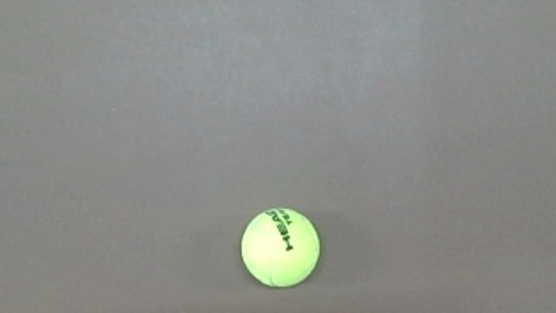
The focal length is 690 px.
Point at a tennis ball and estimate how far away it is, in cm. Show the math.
Pixel: (281, 246)
Edges: (280, 209), (280, 287)
Size in pixels = 287 - 209 = 78 px
Physical size ≈ 6.4 cm
Depth = focal length × physical size / size in pixels = 690 × 6.4 / 78 = 56.6 cm
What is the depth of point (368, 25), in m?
0.588
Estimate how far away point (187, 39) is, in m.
0.591
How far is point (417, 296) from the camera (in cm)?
62.1
